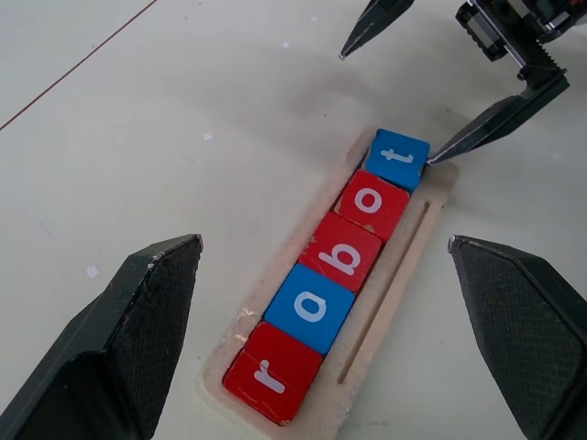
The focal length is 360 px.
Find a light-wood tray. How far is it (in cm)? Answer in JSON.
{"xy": [326, 405], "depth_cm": 14.4}
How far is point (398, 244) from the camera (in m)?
0.178
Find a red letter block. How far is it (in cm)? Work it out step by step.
Position in the image: (341, 251)
Opposite edges: (313, 236), (371, 267)
Apparent size = √((371 − 313)² + (267 − 236)²) = 66 px
True size ≈ 3.0 cm
Depth = focal length × true size ÷ apparent size = 360 × 3.0 ÷ 66 = 16.4 cm
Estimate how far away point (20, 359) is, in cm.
14.4
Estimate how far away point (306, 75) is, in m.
0.223
